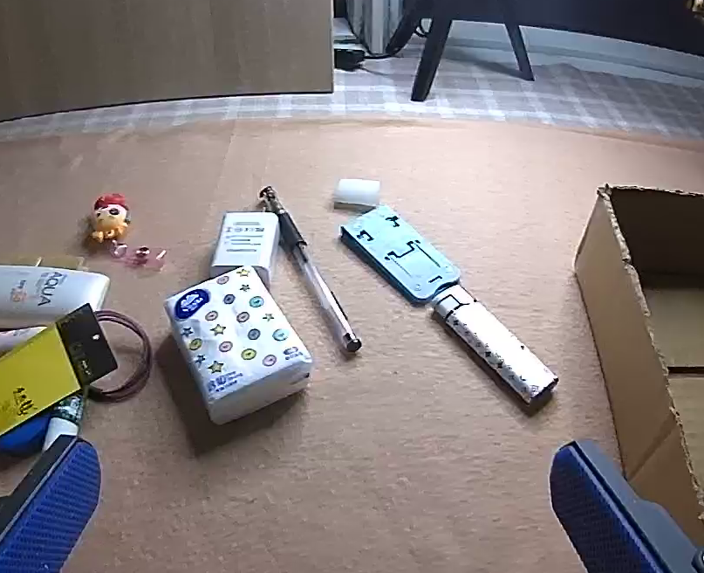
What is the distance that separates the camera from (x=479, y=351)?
28.3 centimetres

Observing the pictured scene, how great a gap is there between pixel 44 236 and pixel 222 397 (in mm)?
222

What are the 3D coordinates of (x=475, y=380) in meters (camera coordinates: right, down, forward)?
(0.065, 0.050, 0.277)

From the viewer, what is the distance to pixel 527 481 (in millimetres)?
238

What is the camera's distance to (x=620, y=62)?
1.891 feet

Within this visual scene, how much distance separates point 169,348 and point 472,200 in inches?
9.05

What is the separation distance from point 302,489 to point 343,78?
41.3cm

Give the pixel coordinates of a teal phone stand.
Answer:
[399, 252]

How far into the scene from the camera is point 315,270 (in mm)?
323

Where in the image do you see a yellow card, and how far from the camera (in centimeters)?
[29, 383], 24.8 centimeters

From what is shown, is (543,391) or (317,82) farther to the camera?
(317,82)

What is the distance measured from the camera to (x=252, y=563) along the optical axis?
0.692 ft

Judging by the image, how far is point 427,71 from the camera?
0.47m

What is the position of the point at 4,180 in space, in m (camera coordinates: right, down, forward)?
(-0.311, -0.096, 0.405)

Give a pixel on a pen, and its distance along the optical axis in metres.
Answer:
(313, 276), 0.319 metres

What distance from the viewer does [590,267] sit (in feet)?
0.99

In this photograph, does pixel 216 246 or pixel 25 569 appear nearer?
pixel 25 569

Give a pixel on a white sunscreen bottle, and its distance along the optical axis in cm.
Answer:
[11,293], 28.0 cm

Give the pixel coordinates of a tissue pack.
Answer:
(238,344)

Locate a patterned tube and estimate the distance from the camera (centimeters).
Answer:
(495, 348), 27.9 centimeters

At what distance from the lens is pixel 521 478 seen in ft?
0.78

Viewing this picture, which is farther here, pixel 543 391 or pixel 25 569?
pixel 543 391

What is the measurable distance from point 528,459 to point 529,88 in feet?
1.33
